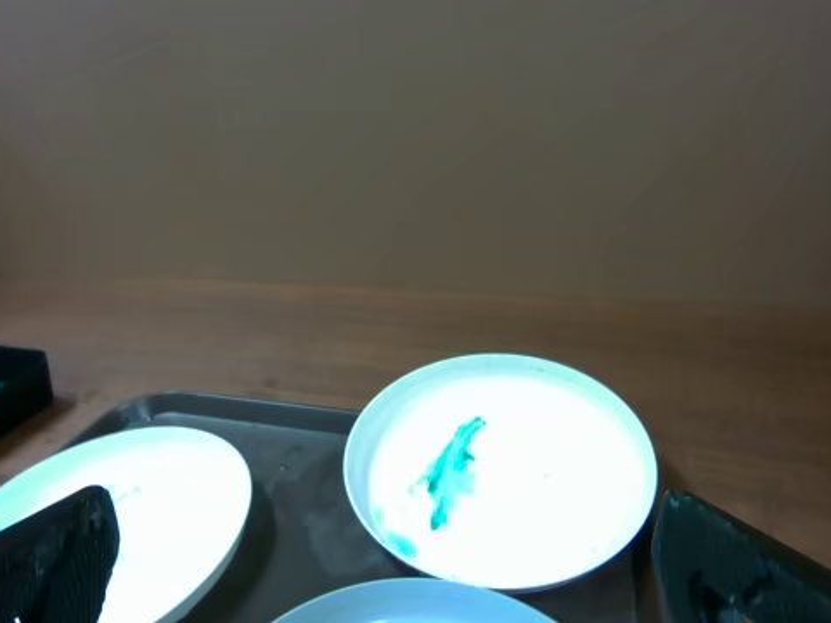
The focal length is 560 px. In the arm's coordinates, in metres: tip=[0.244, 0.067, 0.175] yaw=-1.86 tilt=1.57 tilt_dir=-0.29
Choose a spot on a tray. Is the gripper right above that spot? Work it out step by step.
Tray: at (309, 552)
Where the gripper would land: below the picture
Gap right in the picture ~ -0.062 m
Gap up in the picture ~ 0.161 m
Picture right, in the arm's axes = (cos(yaw), sin(yaw)) = (cos(-1.86), sin(-1.86)) = (-0.285, -0.958)
Picture up, in the arm's axes = (-sin(yaw), cos(yaw)) = (0.958, -0.285)
Move = gap right * picture right + gap up * picture up = -0.062 * (-0.285, -0.958) + 0.161 * (0.958, -0.285) = (0.172, 0.014) m
Target = tip + move = (0.244, 0.067) + (0.172, 0.014) = (0.416, 0.081) m
Length of the move = sqrt(0.172**2 + 0.014**2) = 0.173 m
Lined up (within 0.02 m)? 0.173 >= 0.02, so no
